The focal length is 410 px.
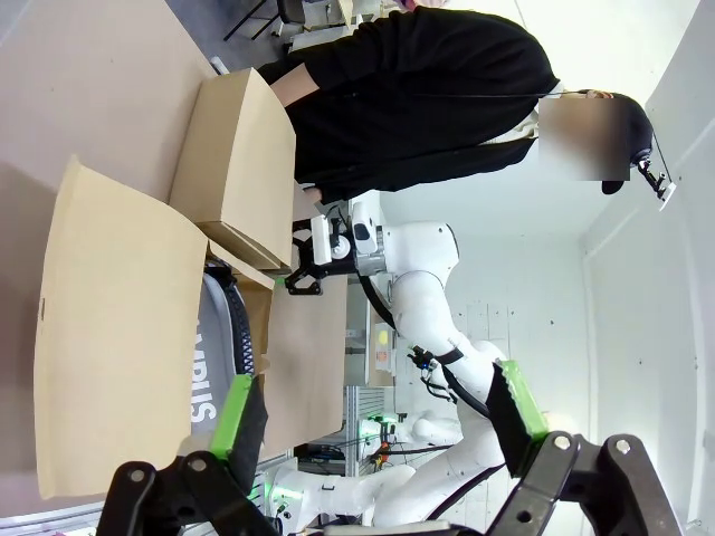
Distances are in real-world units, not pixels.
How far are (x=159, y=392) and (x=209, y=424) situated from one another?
0.13m

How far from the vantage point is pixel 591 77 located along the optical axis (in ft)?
6.77

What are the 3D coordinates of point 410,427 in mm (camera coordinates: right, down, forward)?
(332, 954, 2389)

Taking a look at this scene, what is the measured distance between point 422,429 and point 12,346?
2.31 m

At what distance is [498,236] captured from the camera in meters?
3.70

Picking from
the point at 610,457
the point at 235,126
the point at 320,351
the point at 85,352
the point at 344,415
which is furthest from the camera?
the point at 344,415

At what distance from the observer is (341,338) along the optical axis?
1.22 metres

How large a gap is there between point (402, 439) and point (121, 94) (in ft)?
7.90

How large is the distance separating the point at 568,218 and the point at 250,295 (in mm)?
3391

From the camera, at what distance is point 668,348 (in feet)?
7.09

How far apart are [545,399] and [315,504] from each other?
114.78 inches

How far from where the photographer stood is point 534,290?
348.5 centimetres

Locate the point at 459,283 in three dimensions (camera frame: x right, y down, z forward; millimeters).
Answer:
(947, 85, 3668)

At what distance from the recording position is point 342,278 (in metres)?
1.26

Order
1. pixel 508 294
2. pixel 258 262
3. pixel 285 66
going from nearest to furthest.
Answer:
pixel 258 262 → pixel 285 66 → pixel 508 294

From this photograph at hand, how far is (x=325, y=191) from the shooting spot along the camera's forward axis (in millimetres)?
1005

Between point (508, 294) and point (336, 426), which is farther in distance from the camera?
point (508, 294)

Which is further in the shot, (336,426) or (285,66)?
(336,426)

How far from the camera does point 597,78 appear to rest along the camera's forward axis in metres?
2.06

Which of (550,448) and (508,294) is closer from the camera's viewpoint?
(550,448)

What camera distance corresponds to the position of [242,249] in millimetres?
525

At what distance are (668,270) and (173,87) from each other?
2.94 m

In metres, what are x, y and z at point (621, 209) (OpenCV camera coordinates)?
(2.142, -0.522, 2.773)
